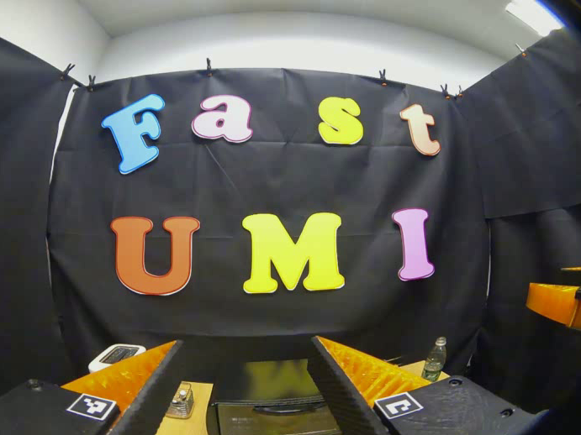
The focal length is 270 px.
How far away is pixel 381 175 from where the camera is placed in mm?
1010

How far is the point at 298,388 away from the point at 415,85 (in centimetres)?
161.3

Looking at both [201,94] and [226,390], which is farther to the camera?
[201,94]

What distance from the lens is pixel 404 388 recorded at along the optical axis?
0.080 m

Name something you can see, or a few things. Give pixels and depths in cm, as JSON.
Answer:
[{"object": "shiny black box-shaped electric oven", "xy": [270, 413], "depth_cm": 36.5}]

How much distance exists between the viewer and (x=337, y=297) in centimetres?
89.0

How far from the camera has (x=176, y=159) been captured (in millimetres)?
911

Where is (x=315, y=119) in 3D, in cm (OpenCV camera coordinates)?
(11.4, -45.3, 103.3)

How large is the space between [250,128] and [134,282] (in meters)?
0.778

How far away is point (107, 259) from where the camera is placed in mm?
770

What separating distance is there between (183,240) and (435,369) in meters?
0.922

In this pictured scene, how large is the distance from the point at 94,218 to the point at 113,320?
428 mm

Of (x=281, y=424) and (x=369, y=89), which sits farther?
(x=369, y=89)

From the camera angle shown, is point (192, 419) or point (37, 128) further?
point (37, 128)

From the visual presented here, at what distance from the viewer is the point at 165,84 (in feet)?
3.163

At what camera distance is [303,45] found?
1236 mm

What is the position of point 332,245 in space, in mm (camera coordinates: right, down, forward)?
(151, 112, 940)

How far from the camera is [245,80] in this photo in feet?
3.365
